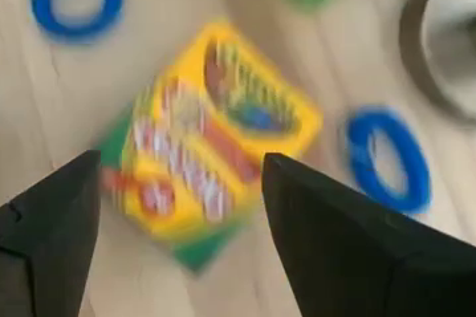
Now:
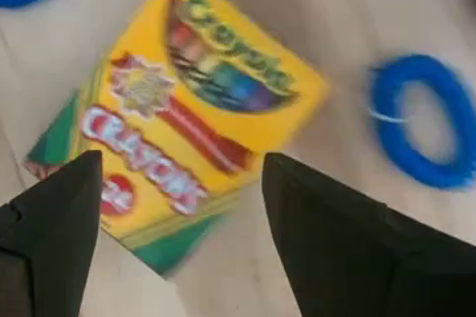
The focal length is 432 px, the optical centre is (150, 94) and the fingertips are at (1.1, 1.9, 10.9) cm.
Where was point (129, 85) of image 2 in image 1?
[174, 106]
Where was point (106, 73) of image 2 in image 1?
[157, 95]
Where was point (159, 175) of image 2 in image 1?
[194, 183]
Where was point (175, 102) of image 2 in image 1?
[209, 122]
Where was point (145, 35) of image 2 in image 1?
[190, 65]
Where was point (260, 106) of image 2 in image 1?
[274, 130]
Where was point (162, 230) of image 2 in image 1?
[194, 233]
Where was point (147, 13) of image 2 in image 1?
[192, 51]
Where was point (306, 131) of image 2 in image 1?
[305, 155]
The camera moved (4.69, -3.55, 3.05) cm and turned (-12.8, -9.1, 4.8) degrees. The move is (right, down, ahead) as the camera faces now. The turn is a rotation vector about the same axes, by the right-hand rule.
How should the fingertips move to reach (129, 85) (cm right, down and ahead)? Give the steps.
Match in image 1: (174, 106)
Lens distortion: small
With the camera's turn undone = (174, 106) rotated by (12.8, 9.1, -4.8) degrees = (242, 2)
Shift in x = 242 - 129 = 113 px
Pixels from centre = 242 - 150 = 92 px
Depth = (focal length * move right - pixels from centre * move ahead) / shift = (432 * 4.69 - 92 * 3.05) / 113 = (2026.08 - 280.6) / 113 = 1745.48 / 113 = 15.4 cm
Right of the camera = (x - centre x) * depth / focal length = (129 - 150) * 15.4 / 432 = -0.7 cm
Down from the camera = (y - centre y) * depth / focal length = (85 - 94) * 15.4 / 432 = -0.3 cm
From the fingertips = (right, down, depth) - fingertips = (-0.7, -0.3, 15.4) - (1.1, 1.9, 10.9) = (-1.8, -2.2, 4.5) cm
Between the fingers? no
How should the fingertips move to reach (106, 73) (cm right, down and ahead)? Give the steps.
Match in image 1: (157, 95)
Lens distortion: small
With the camera's turn undone = (157, 95) rotated by (12.8, 9.1, -4.8) degrees = (224, -8)
Shift in x = 224 - 106 = 118 px
Pixels from centre = 224 - 150 = 74 px
Depth = (focal length * move right - pixels from centre * move ahead) / shift = (432 * 4.69 - 74 * 3.05) / 118 = (2026.08 - 225.7) / 118 = 1800.38 / 118 = 15.3 cm
Right of the camera = (x - centre x) * depth / focal length = (106 - 150) * 15.3 / 432 = -1.6 cm
Down from the camera = (y - centre y) * depth / focal length = (73 - 94) * 15.3 / 432 = -0.7 cm
From the fingertips = (right, down, depth) - fingertips = (-1.6, -0.7, 15.3) - (1.1, 1.9, 10.9) = (-2.7, -2.6, 4.4) cm
Between the fingers? no
